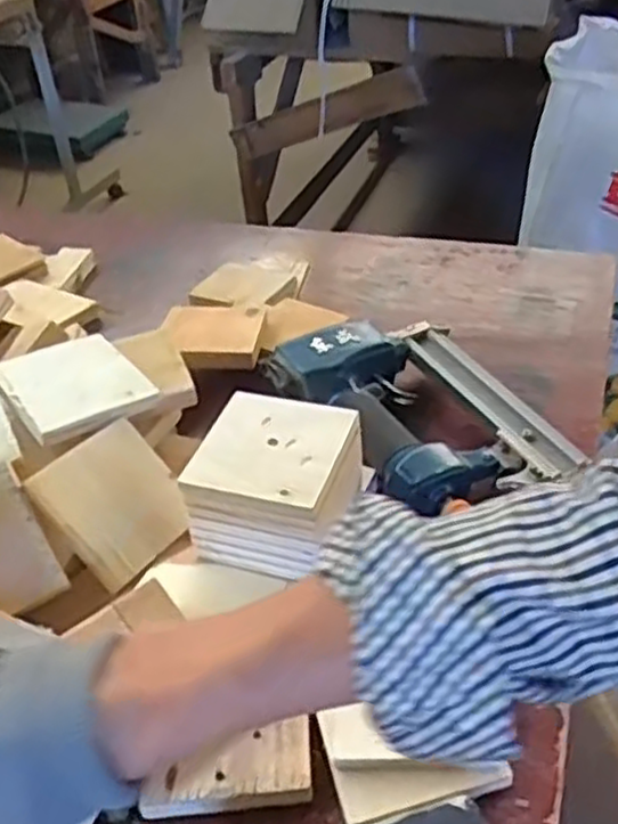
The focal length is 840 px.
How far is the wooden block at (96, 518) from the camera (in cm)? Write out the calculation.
Edge pixels: (69, 450), (158, 557)
Actual span ≈ 9.3 cm
Span in pixels = √((158 − 69)² + (557 − 450)²) = 139 px
Depth = focal length × actual span ÷ span in pixels = 840 × 9.3 ÷ 139 = 56.2 cm
